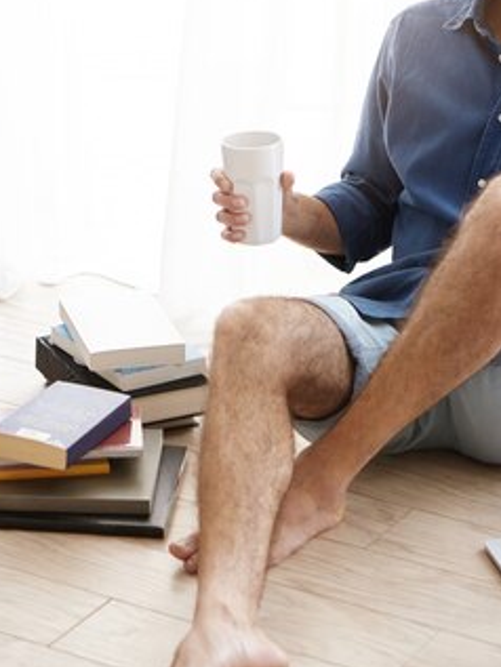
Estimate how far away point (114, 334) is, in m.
2.64
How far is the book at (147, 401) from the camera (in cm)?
263.3
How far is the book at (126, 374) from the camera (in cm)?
261.3
